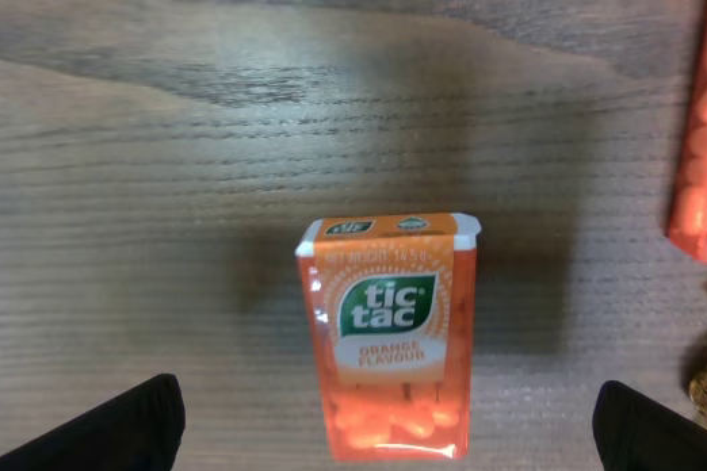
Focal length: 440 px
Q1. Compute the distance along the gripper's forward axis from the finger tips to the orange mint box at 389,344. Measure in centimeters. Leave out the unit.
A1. 0.8

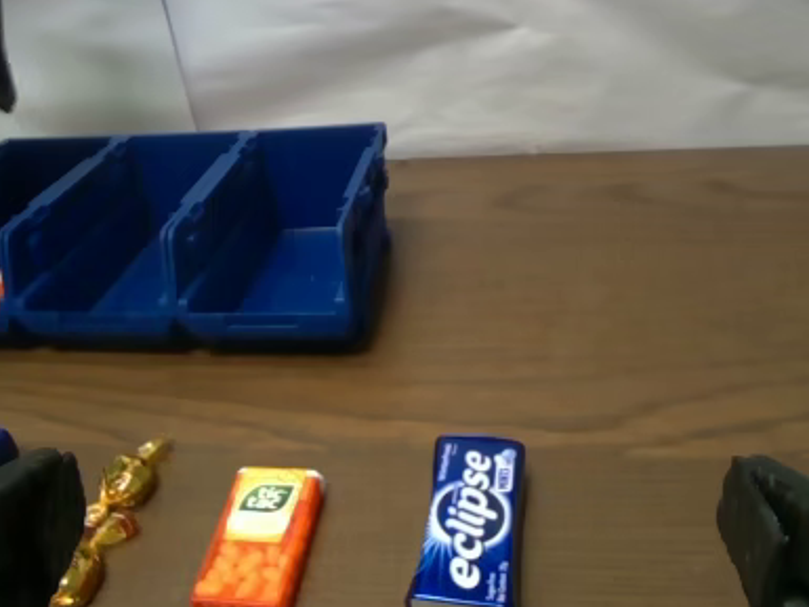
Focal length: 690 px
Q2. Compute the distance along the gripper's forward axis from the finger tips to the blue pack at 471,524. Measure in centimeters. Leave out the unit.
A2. 10.7

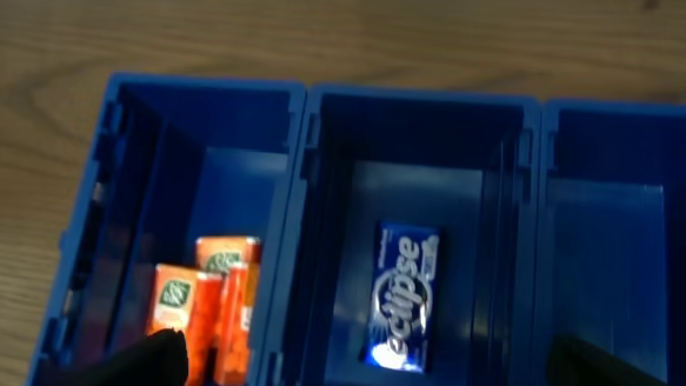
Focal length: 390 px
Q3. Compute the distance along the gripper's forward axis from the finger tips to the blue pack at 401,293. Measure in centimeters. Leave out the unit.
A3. 8.9

